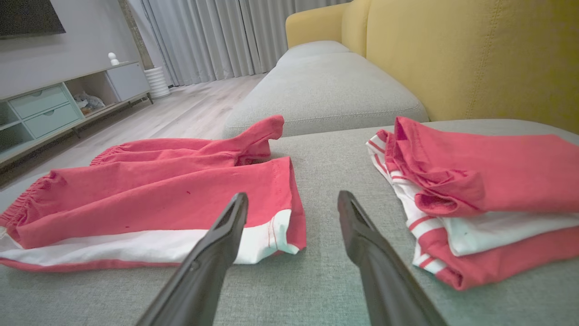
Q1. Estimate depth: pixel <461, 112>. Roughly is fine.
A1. The camera is 0.48 meters from pixel <461, 112>.

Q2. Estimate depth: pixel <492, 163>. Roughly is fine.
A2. The camera is 0.17 meters from pixel <492, 163>.

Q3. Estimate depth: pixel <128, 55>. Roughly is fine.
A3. The camera is 2.70 meters from pixel <128, 55>.

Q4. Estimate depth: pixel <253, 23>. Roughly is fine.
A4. The camera is 3.09 meters from pixel <253, 23>.

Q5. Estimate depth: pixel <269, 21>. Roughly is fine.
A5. The camera is 3.07 meters from pixel <269, 21>.

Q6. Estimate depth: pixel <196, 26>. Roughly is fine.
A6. The camera is 3.16 meters from pixel <196, 26>.

